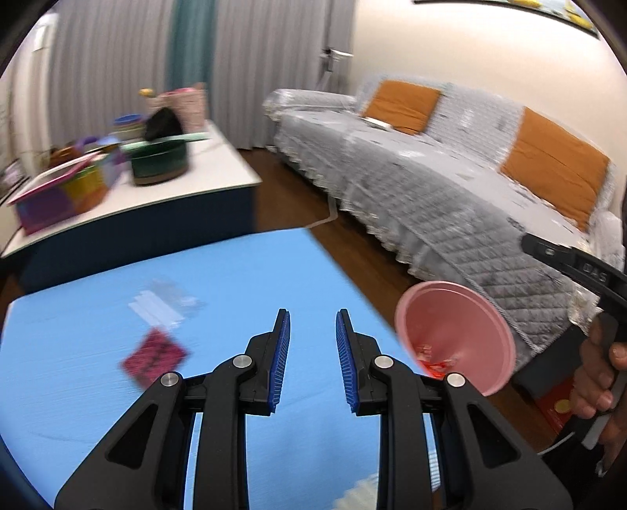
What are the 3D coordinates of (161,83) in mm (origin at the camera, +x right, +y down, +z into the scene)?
(-1236, -1393, 1287)

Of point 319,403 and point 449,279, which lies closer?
point 319,403

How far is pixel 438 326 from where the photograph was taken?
0.47 meters

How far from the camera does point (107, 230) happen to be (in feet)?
0.94

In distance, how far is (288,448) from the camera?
6.84 inches

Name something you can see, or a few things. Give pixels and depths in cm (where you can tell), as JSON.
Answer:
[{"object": "blue table", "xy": [235, 283], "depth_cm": 33.7}, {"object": "clear wrapper", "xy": [163, 308]}, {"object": "bin", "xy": [443, 314], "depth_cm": 45.5}, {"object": "magenta wrapper", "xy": [155, 357], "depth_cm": 20.9}]

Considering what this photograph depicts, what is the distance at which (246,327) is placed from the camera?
11.09 inches

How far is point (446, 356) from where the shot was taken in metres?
0.47

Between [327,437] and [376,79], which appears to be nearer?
[327,437]

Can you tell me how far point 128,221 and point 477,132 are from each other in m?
1.47

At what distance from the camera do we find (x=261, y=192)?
52.54 inches

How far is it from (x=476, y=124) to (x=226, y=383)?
4.811 ft

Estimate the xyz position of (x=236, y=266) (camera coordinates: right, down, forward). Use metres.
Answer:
(-0.121, 0.017, 0.363)

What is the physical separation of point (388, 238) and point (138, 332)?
0.81 m

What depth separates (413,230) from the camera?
0.75 metres

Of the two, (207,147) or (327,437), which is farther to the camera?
(207,147)

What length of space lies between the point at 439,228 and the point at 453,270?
0.437ft

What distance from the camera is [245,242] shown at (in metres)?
0.41
